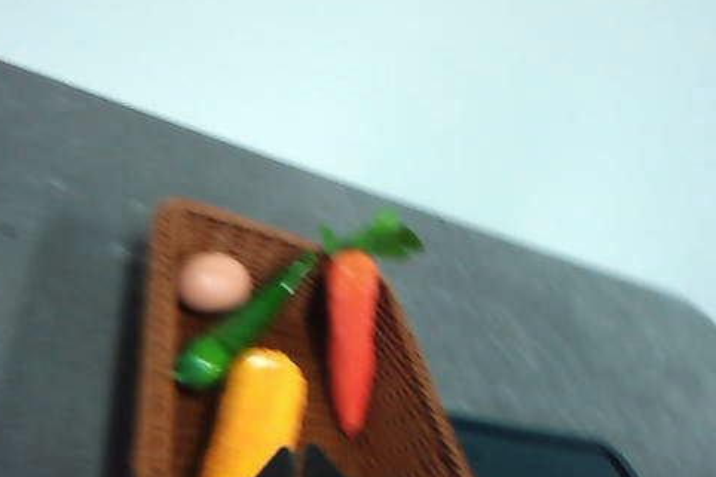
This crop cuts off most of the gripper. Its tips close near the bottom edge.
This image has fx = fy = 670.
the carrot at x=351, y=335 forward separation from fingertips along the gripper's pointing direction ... 34 centimeters.
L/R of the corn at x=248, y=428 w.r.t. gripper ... Left.
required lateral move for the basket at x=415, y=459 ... Right.
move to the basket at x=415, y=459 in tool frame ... 7 centimeters right; 17 centimeters down; 25 centimeters forward.
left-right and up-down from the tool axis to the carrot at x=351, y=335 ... 4 centimeters right; 12 centimeters down.
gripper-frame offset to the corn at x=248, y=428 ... 3 centimeters left; 12 centimeters down; 21 centimeters forward.
